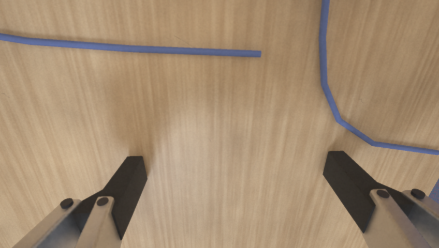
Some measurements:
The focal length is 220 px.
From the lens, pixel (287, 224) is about 15.5 cm away.
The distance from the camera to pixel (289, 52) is 10.4 cm.
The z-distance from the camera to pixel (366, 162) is 13.3 cm.
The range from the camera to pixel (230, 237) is 16.0 cm.
